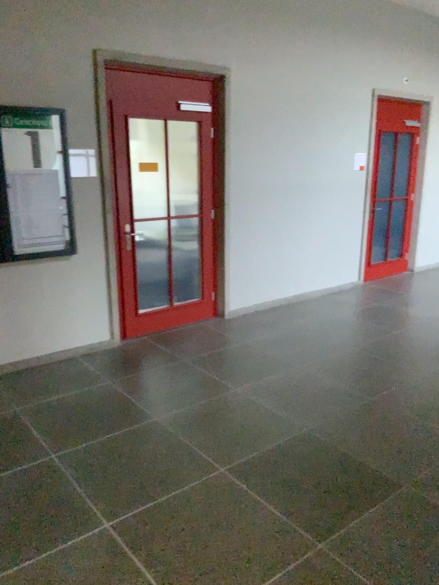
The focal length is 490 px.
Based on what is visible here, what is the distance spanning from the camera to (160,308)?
16.0 feet

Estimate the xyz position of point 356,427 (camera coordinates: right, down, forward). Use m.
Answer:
(0.87, 0.89, 3.07)

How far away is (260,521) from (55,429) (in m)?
1.44

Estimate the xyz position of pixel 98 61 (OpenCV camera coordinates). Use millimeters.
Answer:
(-950, -1774, 3869)

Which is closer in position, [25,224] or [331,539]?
[331,539]

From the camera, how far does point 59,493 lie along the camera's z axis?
8.05ft

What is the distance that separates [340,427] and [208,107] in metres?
3.14

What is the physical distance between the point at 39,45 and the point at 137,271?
203 centimetres

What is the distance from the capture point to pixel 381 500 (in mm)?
2422

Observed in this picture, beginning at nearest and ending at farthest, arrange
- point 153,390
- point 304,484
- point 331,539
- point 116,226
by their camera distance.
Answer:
point 331,539 < point 304,484 < point 153,390 < point 116,226

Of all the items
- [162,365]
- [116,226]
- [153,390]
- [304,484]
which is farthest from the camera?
[116,226]

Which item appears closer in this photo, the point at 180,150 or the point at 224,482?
the point at 224,482

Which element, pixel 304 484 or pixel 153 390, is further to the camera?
pixel 153 390

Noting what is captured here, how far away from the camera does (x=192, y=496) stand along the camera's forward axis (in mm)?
2439

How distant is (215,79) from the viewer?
458cm

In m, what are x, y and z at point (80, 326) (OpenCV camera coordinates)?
(-1.20, 0.35, 4.25)

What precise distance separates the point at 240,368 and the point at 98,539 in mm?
2006

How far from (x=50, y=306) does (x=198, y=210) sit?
1.71 m

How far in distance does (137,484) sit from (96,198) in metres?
2.45

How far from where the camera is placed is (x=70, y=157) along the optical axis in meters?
3.90

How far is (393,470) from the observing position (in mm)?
2652

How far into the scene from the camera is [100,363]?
4039mm

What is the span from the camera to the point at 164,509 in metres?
2.35
